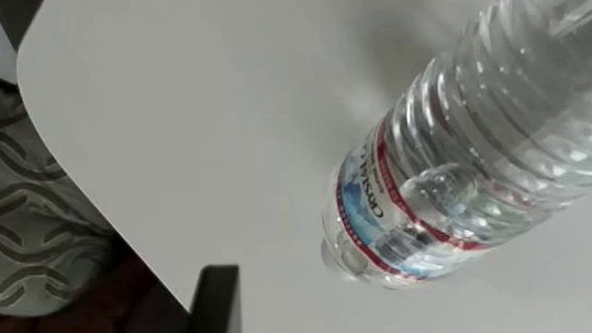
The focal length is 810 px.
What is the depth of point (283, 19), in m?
0.351
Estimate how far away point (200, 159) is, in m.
0.465
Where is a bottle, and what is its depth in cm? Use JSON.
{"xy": [591, 67], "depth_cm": 20.9}
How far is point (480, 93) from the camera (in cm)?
23.7
